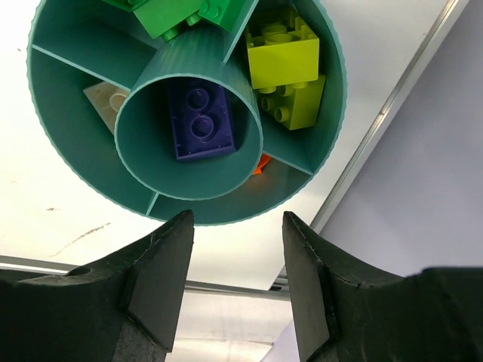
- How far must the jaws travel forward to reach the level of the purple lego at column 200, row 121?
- 2 in
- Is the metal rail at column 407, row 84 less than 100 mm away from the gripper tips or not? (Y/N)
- N
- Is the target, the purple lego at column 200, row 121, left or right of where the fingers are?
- left
